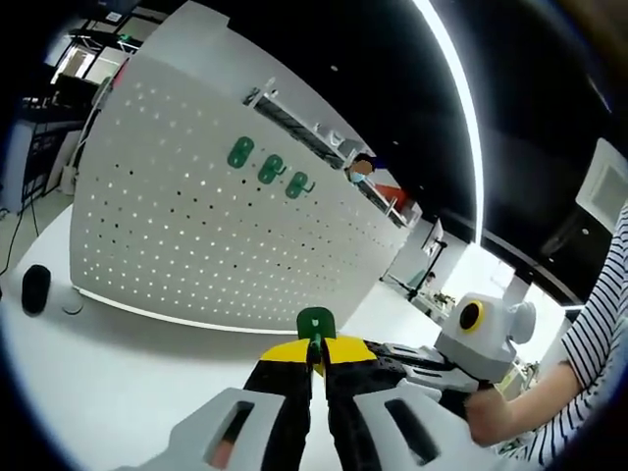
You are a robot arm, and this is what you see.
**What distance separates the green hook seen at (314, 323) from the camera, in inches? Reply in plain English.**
The green hook seen at (314, 323) lies at roughly 4.7 in from the camera.

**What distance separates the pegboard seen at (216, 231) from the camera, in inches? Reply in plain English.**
The pegboard seen at (216, 231) lies at roughly 11.0 in from the camera.

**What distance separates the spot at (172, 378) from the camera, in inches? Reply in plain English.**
The spot at (172, 378) lies at roughly 7.9 in from the camera.

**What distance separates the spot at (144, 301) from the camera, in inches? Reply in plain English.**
The spot at (144, 301) lies at roughly 9.9 in from the camera.

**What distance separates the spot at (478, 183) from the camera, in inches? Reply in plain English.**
The spot at (478, 183) lies at roughly 83.3 in from the camera.

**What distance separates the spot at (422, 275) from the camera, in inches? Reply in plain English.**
The spot at (422, 275) lies at roughly 77.9 in from the camera.

